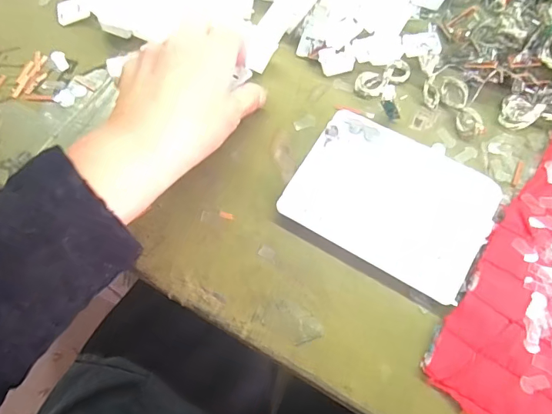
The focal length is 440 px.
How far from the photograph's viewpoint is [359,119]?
0.33 meters

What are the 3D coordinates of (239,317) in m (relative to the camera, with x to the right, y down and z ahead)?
(-0.024, 0.072, 0.286)

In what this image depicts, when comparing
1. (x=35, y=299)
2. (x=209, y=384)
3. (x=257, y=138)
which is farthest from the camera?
(x=209, y=384)

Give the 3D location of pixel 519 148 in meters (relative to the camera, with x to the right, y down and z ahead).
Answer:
(0.182, -0.044, 0.324)

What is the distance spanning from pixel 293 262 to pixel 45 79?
0.25 m

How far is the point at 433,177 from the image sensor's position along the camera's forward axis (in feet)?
1.03

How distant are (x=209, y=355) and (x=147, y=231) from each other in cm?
14.7

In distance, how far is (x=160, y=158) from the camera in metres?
0.26

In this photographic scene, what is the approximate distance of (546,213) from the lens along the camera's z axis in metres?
0.29

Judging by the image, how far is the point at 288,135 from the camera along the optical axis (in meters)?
0.33

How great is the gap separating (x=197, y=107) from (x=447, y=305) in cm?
20.3

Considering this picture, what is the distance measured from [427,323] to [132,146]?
0.21 m

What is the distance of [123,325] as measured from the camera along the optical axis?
40.6 cm

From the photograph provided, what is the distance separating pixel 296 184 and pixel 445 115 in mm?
133

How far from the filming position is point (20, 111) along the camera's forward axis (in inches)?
13.53

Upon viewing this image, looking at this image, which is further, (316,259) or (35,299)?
(316,259)

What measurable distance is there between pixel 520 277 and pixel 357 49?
8.13 inches

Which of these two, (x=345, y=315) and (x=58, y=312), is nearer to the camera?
(x=58, y=312)

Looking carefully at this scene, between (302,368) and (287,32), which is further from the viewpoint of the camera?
(287,32)

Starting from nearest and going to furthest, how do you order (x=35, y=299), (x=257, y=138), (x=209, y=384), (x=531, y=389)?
1. (x=35, y=299)
2. (x=531, y=389)
3. (x=257, y=138)
4. (x=209, y=384)

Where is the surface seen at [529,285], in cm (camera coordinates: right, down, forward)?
(16.6, 5.2, 28.3)

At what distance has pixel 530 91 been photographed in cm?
32.9

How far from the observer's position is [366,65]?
0.35 m
